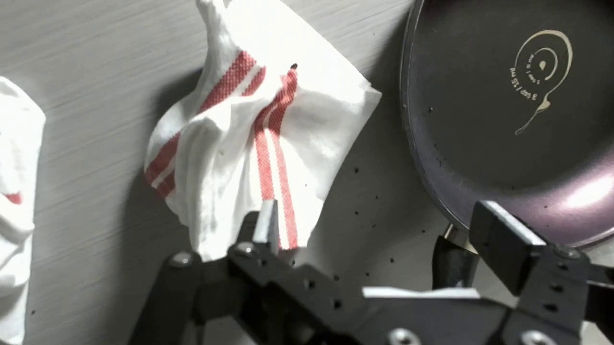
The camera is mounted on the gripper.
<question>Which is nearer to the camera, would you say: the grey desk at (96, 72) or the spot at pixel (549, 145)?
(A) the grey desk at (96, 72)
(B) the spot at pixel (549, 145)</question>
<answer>(A) the grey desk at (96, 72)</answer>
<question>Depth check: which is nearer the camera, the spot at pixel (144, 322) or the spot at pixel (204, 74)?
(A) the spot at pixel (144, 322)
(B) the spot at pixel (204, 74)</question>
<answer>(A) the spot at pixel (144, 322)</answer>
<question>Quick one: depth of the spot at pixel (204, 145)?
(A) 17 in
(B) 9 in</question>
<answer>(B) 9 in</answer>
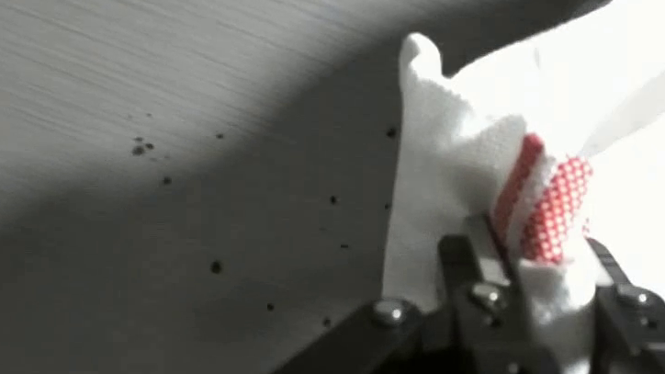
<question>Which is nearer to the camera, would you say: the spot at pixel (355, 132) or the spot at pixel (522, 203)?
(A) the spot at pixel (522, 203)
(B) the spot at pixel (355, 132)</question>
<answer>(A) the spot at pixel (522, 203)</answer>
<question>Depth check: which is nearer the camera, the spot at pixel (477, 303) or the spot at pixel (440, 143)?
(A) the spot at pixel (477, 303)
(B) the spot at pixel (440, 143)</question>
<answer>(A) the spot at pixel (477, 303)</answer>
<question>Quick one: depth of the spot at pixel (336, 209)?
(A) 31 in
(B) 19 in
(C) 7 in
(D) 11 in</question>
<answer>(D) 11 in</answer>
